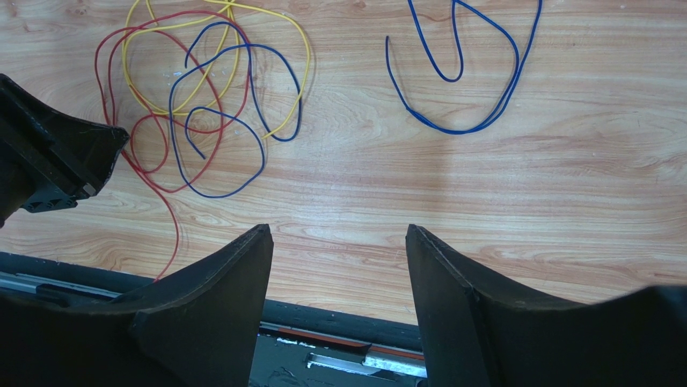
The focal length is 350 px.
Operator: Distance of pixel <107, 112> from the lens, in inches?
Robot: 13.6 in
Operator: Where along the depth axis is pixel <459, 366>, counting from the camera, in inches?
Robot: 3.2 in
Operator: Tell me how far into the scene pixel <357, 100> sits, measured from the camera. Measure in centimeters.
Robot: 27.8 cm
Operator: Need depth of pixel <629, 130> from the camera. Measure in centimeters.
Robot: 23.3 cm
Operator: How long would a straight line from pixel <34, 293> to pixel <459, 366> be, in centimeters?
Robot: 54.2 cm
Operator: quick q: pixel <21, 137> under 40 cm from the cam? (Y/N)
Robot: Y
